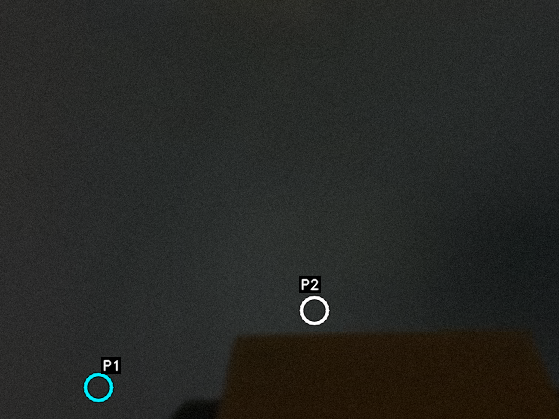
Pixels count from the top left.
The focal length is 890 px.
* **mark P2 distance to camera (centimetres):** 26.3
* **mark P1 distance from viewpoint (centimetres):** 27.9
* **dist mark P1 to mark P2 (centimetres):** 7.2
